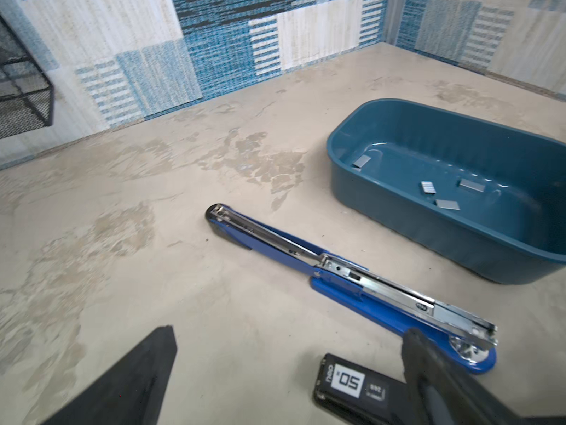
end effector tip to the blue tub located at (531, 192) distance ... 34cm
claw tip to the long blue stapler located at (397, 307) distance ... 14cm
